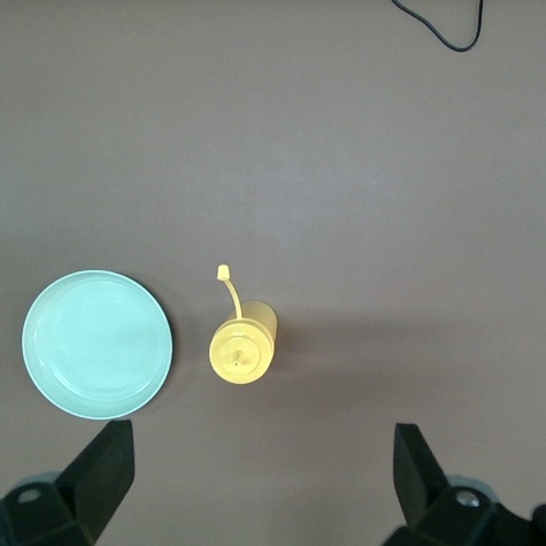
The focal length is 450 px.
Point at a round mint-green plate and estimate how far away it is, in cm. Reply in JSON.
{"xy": [95, 330], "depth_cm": 59.5}
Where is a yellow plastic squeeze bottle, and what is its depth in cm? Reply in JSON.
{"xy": [241, 345], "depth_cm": 42.4}
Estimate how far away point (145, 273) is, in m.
0.596
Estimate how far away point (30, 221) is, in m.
0.594
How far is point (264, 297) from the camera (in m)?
0.595
